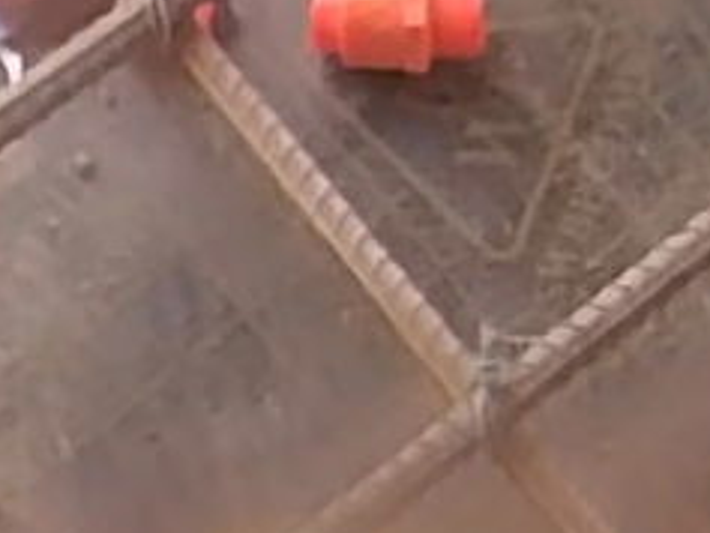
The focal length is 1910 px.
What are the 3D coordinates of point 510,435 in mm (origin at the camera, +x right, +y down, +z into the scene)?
(39, 42, 473)

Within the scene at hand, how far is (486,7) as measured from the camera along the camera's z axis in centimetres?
57.6

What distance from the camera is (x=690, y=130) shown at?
0.562 meters

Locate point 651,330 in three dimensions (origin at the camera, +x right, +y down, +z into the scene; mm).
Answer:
(85, 18, 544)

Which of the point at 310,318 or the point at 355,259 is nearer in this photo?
the point at 355,259

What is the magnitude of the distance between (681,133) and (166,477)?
0.181m

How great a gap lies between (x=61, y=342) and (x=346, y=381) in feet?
0.276

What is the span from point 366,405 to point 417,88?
0.097 m

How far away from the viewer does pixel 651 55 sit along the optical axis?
1.874ft

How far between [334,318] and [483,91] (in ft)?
0.271

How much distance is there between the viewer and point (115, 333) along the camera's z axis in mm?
560

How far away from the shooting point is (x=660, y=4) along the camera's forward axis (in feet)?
1.890

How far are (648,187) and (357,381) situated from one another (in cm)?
10.2

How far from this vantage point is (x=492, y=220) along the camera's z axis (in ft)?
1.834

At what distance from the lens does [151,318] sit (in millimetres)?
561

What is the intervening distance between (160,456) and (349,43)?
132mm

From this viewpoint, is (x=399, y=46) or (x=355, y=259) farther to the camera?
(x=399, y=46)

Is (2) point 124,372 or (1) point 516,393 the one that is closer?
(1) point 516,393

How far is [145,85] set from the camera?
22.78 inches

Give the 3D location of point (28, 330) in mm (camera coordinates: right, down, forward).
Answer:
(-95, 19, 563)

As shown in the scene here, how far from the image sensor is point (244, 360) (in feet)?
1.816
